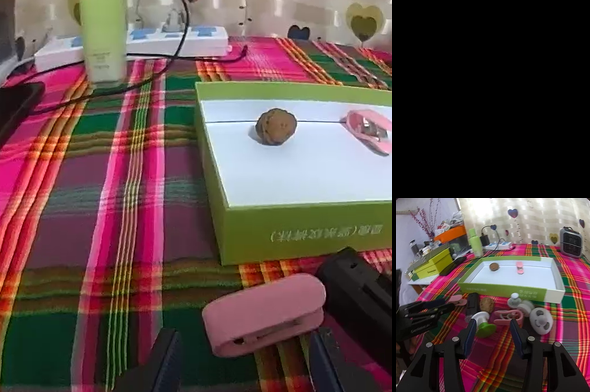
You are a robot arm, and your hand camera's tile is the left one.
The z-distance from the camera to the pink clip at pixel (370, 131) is 25.3 cm.
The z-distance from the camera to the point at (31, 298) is 15.5 cm.
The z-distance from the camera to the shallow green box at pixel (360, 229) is 16.0 cm.
